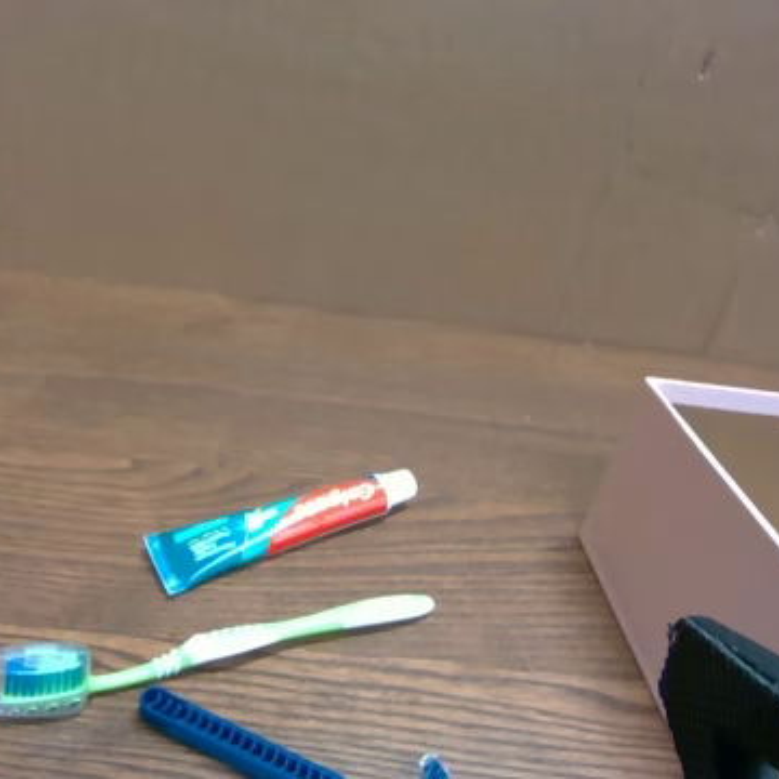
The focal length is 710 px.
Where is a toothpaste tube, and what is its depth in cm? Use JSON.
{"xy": [200, 550], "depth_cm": 32.8}
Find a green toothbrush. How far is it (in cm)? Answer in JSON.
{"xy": [42, 680], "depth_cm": 24.8}
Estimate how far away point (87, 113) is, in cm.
53.6
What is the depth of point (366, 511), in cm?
36.8
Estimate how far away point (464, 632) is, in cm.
32.0
